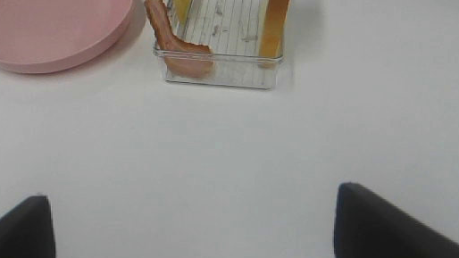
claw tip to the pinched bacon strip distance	352 mm
